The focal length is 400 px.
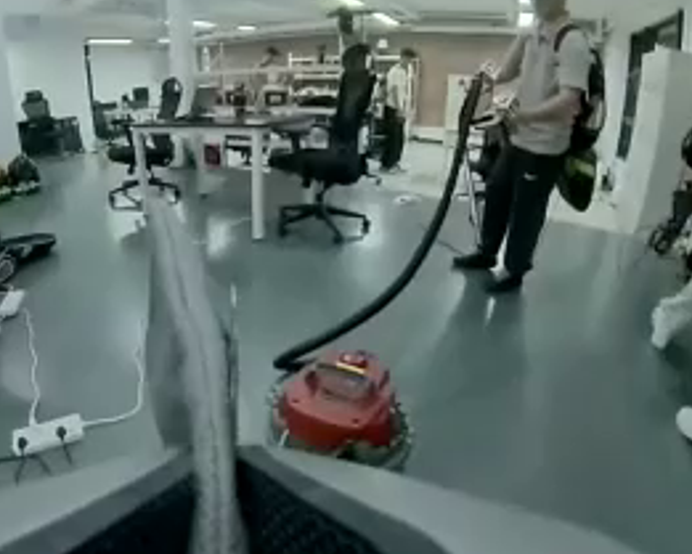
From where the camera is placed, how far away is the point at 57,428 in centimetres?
101.7

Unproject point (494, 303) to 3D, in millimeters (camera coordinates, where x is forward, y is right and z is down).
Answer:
(2184, 788, 142)

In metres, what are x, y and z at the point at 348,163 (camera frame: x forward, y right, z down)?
(2.511, 0.034, -0.715)

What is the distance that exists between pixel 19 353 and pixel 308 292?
1431 millimetres

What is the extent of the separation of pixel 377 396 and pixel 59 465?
964mm

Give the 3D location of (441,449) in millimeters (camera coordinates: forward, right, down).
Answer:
(1287, 321, 547)

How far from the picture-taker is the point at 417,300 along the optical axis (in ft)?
7.021

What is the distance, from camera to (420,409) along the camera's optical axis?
1.441 meters

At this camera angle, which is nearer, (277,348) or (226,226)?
(277,348)

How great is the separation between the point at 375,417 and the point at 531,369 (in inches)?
46.15

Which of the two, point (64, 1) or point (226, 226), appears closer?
point (226, 226)

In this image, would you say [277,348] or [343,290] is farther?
[343,290]

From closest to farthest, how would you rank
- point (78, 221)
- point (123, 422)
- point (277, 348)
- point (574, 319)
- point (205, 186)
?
1. point (123, 422)
2. point (277, 348)
3. point (574, 319)
4. point (78, 221)
5. point (205, 186)

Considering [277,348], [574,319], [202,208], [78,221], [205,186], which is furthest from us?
[205,186]

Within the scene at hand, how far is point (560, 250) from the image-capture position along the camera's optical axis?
300.5 centimetres

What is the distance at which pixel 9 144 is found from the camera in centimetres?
325.8

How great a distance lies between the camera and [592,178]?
204.6 centimetres

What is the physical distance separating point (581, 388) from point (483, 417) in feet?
1.675

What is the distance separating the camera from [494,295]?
2279mm

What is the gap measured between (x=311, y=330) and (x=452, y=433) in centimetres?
74.5

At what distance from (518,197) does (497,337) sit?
780mm

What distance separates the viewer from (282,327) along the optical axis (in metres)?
1.807

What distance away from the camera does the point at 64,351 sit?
1393 mm
